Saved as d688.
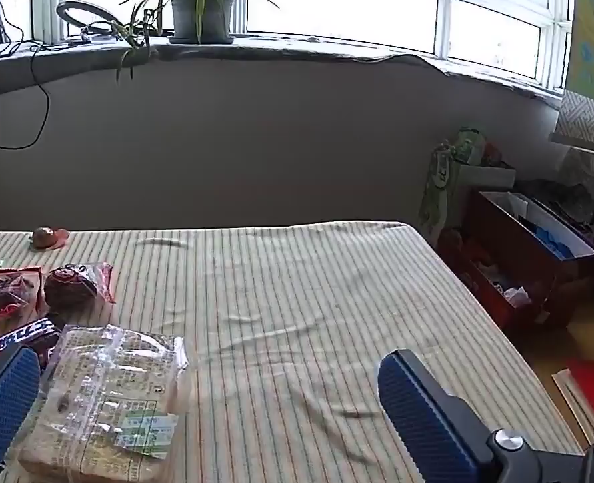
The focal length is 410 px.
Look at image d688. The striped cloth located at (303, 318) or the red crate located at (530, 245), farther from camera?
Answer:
The red crate.
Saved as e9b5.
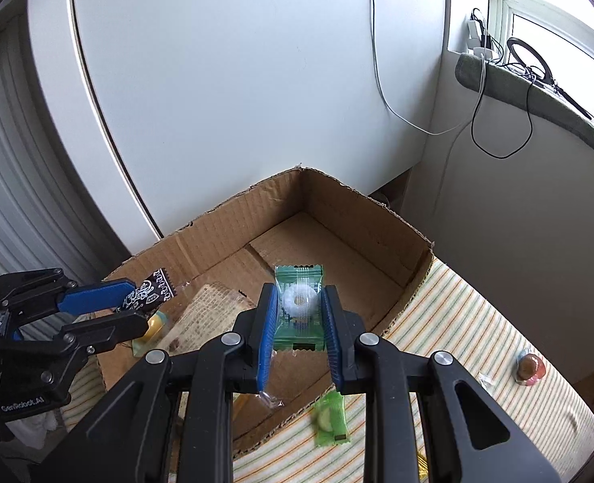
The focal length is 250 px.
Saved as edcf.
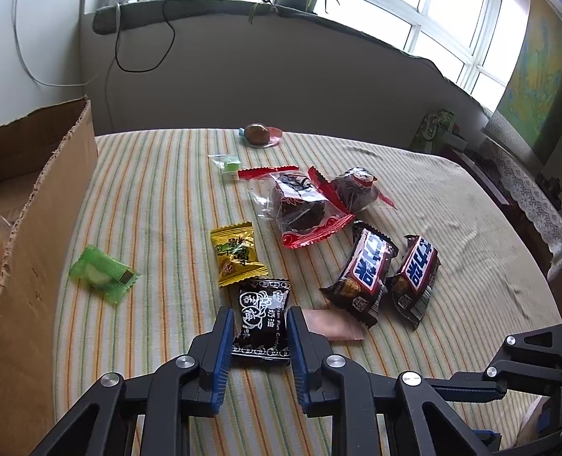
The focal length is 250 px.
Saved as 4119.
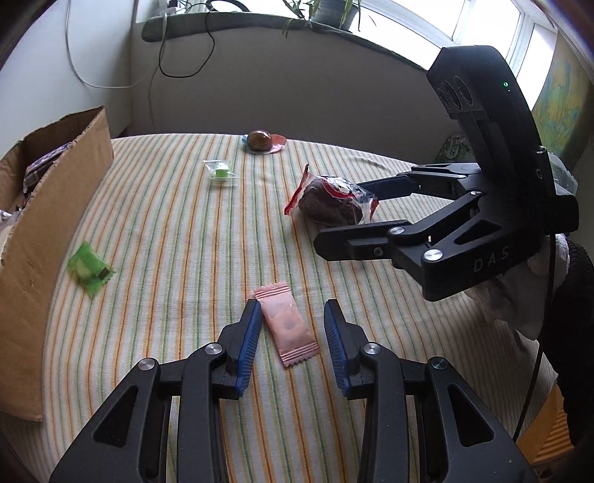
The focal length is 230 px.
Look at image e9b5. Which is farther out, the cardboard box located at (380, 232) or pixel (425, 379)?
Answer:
The cardboard box located at (380, 232).
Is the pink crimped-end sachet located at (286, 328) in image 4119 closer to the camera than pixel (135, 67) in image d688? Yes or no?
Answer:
Yes.
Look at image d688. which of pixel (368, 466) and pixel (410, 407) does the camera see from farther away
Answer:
Pixel (368, 466).
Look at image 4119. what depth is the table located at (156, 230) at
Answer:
14.1 centimeters.
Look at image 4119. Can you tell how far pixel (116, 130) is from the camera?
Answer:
40.7 centimeters.
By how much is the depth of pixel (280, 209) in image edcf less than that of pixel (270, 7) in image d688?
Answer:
123.3 centimeters.
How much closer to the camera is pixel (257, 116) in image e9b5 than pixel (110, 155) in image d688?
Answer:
51.7 centimeters.
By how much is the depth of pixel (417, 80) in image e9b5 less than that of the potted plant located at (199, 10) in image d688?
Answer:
32.7 centimeters.
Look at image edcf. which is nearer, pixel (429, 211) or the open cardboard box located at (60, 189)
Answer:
The open cardboard box located at (60, 189).
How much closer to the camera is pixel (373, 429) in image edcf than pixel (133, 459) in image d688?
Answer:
13.8 centimeters.
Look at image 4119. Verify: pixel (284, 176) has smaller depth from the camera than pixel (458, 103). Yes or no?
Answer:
No.
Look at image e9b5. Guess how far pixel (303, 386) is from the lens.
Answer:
17.1 centimeters.
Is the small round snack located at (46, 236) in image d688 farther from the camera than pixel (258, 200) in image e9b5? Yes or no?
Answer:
Yes.
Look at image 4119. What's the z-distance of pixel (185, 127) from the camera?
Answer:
54.1 centimeters.
